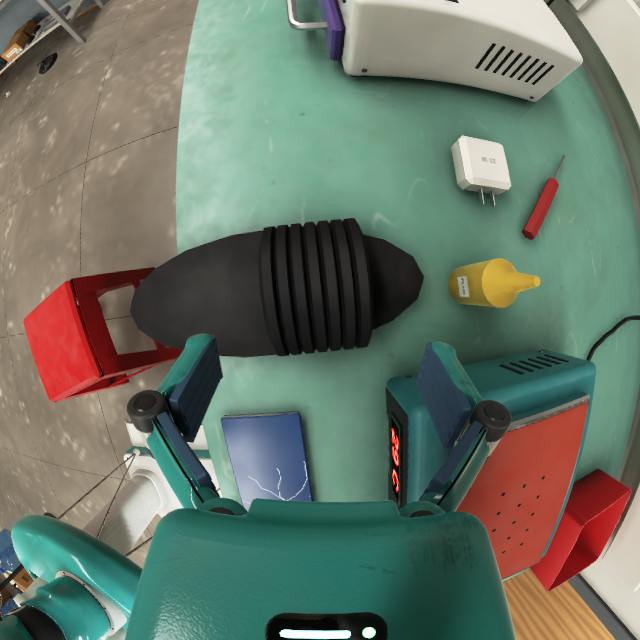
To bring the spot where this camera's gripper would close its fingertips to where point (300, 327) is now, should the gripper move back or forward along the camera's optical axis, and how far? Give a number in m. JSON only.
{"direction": "forward", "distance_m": 0.055}

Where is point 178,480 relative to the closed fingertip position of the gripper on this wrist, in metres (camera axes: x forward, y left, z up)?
(-0.066, 0.041, -0.028)

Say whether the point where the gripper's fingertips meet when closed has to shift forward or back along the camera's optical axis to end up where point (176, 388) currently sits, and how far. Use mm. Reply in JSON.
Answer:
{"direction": "back", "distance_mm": 40}

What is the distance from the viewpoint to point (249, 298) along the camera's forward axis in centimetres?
22.4

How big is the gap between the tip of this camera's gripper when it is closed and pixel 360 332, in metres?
0.067

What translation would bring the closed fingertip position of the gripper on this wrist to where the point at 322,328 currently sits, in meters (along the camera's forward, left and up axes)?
(0.056, -0.001, 0.013)

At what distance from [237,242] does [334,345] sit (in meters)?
0.110

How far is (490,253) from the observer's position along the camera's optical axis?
0.240 m

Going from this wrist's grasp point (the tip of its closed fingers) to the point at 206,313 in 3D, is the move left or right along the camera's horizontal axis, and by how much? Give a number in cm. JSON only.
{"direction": "left", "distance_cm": 9.2}

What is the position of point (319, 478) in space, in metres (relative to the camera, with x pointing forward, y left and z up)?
(0.256, 0.000, -0.153)

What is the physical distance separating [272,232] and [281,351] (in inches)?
3.32

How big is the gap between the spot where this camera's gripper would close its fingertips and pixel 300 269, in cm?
6.9

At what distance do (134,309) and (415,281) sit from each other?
9.46 inches

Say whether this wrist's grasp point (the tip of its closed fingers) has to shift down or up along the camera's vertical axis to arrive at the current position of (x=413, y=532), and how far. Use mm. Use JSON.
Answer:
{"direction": "down", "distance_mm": 22}

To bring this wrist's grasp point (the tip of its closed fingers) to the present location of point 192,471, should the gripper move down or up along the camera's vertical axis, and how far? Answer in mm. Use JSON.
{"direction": "down", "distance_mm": 22}

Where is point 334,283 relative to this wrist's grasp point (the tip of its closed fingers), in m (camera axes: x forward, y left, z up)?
(0.045, -0.008, 0.041)

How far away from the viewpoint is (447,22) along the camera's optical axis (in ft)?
0.428

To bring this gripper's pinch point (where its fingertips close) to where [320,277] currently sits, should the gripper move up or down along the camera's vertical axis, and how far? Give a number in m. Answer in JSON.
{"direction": "up", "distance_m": 0.045}

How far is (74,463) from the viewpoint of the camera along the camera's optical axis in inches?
43.18

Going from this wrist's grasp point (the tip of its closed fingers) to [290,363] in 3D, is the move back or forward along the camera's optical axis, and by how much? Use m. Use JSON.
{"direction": "forward", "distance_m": 0.111}
